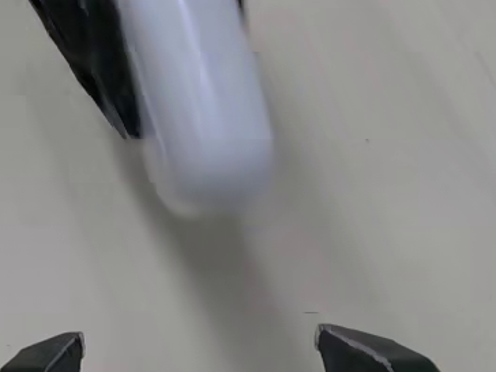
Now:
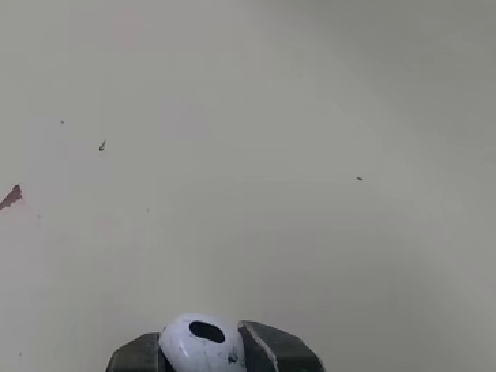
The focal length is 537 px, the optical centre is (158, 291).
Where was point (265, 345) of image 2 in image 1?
on the gripper
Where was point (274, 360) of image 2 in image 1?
on the gripper
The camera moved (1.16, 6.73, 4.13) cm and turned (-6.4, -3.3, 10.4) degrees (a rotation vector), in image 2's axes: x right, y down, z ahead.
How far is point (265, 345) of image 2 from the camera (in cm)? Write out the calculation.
Same point in image 1: it moves with the camera, so can't triangulate
Depth by eye ≈ 8.3 cm
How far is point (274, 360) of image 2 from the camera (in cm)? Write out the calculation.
Same point in image 1: it moves with the camera, so can't triangulate
Depth by eye ≈ 7.7 cm
